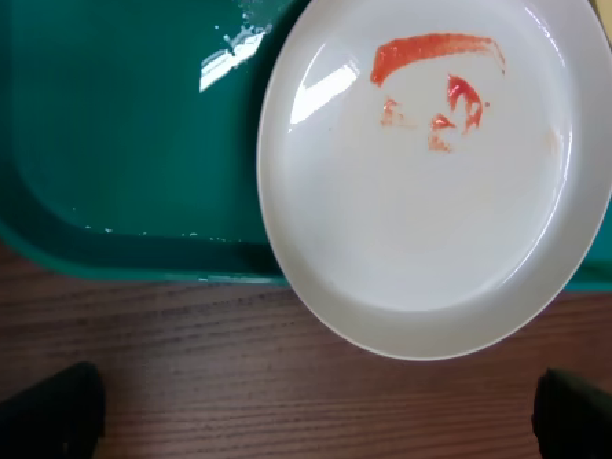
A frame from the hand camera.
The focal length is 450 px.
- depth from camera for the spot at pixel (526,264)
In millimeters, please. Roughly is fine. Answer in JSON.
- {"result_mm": 232}
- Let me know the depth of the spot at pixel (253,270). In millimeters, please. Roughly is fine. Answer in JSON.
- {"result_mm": 196}
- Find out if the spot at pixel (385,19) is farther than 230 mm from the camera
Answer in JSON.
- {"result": false}
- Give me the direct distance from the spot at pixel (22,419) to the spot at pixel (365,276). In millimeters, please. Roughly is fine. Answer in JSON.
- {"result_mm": 157}
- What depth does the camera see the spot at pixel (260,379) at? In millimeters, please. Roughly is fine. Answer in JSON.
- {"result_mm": 229}
